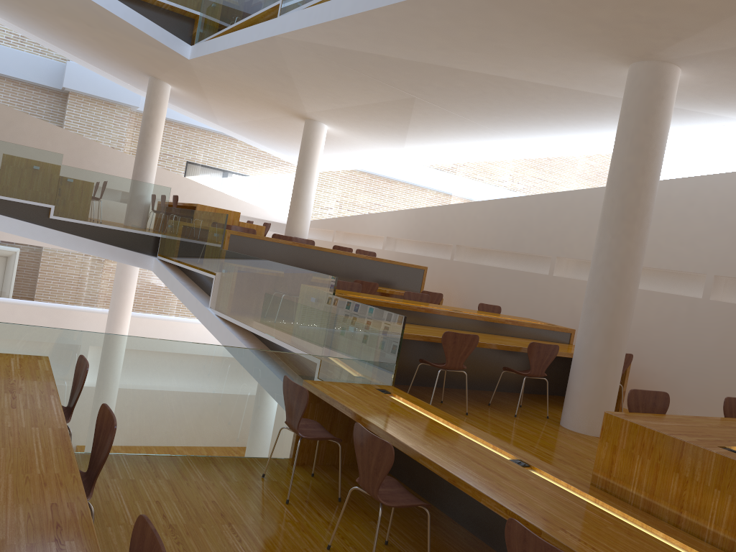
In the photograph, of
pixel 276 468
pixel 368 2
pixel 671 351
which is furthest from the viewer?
pixel 671 351

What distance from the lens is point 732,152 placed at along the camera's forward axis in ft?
22.3

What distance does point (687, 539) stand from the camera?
2.71 m

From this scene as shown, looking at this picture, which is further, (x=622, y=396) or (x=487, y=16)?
(x=622, y=396)

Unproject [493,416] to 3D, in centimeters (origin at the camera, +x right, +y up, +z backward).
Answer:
(110, -123, -557)

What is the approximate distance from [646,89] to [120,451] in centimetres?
501

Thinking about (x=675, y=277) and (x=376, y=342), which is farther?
(x=675, y=277)

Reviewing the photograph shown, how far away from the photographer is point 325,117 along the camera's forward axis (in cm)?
1114

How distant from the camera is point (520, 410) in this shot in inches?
239

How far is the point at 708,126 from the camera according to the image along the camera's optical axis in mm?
6910

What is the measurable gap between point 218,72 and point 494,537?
8.77 meters

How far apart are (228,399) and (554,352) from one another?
10.1 ft

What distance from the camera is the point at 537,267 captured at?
29.9 ft

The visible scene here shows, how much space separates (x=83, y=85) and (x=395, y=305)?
10.8 metres

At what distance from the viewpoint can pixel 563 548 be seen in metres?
2.42

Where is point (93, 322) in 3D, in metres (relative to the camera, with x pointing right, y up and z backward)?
(-6.06, -1.02, -14.05)

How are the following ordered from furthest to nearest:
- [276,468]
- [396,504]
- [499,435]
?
[499,435]
[276,468]
[396,504]

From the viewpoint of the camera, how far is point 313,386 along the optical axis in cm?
438

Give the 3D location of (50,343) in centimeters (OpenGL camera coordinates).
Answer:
(-193, -41, -387)

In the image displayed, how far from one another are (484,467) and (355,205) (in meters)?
11.0

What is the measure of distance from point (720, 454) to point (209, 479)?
2.83 meters

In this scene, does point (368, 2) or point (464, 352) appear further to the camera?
point (368, 2)

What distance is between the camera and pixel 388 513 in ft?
13.0
